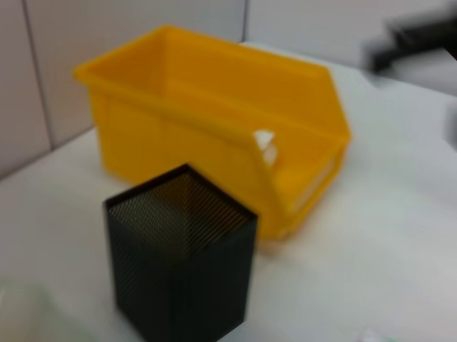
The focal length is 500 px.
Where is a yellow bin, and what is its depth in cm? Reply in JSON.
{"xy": [179, 96], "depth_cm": 55.3}
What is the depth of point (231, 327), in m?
0.369
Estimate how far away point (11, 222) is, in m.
0.462
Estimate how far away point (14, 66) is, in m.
0.469
